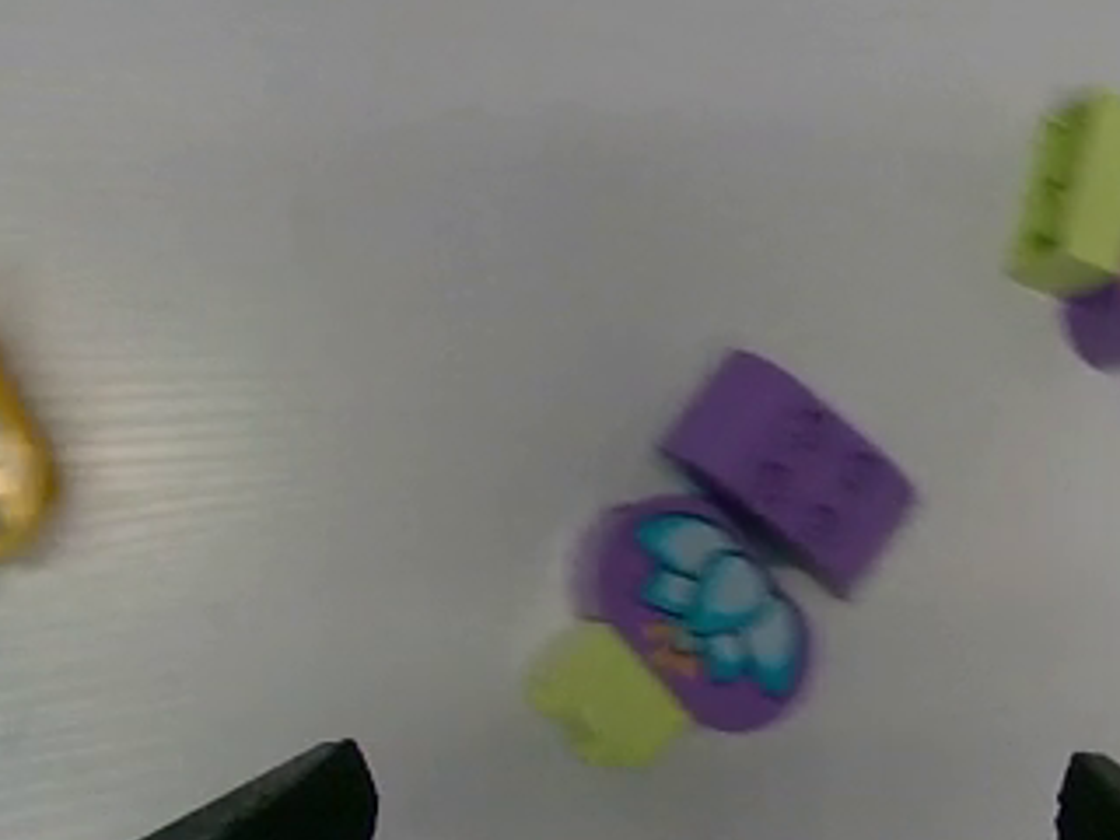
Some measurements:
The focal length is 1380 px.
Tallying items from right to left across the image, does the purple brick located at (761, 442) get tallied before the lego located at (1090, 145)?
no
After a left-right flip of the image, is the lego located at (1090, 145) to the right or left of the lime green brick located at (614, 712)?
left
